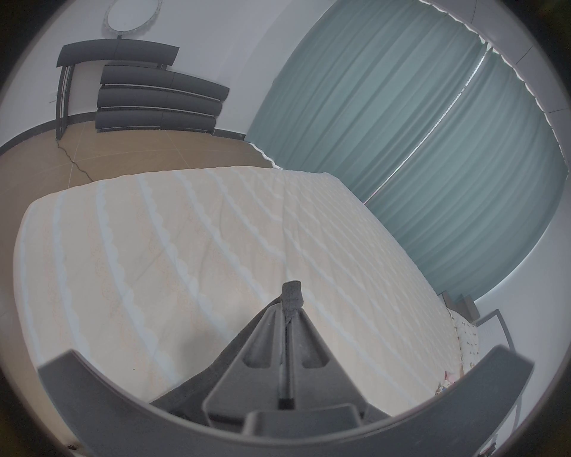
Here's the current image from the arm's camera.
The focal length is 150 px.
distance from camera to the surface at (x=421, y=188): 102.1 centimeters.
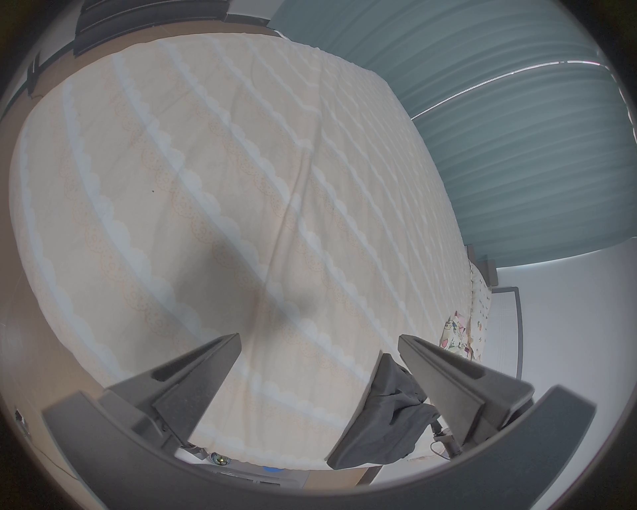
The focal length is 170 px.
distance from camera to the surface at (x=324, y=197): 22.0 centimeters.
